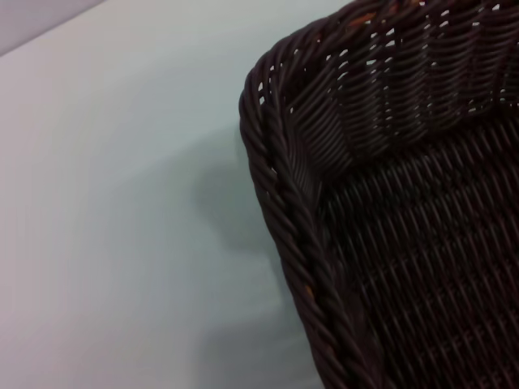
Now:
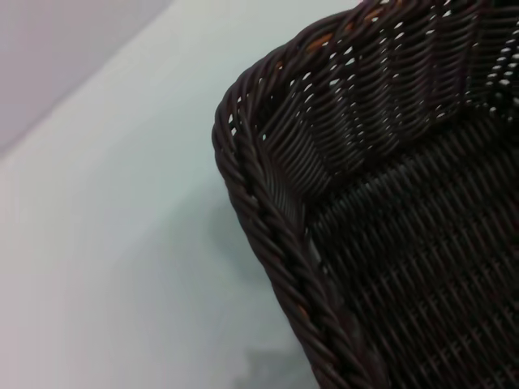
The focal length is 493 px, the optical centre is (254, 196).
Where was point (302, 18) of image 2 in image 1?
out of view
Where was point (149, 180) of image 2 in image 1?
[170, 110]
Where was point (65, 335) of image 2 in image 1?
[55, 242]
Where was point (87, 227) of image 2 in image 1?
[99, 142]
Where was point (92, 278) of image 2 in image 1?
[93, 193]
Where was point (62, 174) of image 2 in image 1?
[83, 85]
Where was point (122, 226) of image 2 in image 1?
[133, 149]
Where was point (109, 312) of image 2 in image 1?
[103, 230]
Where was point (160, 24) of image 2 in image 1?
out of view
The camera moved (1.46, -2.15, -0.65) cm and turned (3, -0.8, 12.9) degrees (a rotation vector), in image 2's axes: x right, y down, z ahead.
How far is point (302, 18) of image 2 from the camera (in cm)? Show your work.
Match in image 1: out of view, so can't triangulate
Depth ≈ 47.7 cm
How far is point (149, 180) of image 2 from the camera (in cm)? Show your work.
Match in image 1: (170, 110)
Lens distortion: small
Without the rotation = (170, 110) rotated by (-3, 0.8, -12.9) degrees = (164, 156)
Shift in y = 156 − 180 = -24 px
Pixels from centre = 156 − 196 = -40 px
Depth = (focal length × move down − pixels from centre × move ahead) / shift = (493 × (-2.15) − (-40) × (-0.65)) / (-24) = (-1059.95 − 26) / (-24) = -1085.95 / (-24) = 45.2 cm
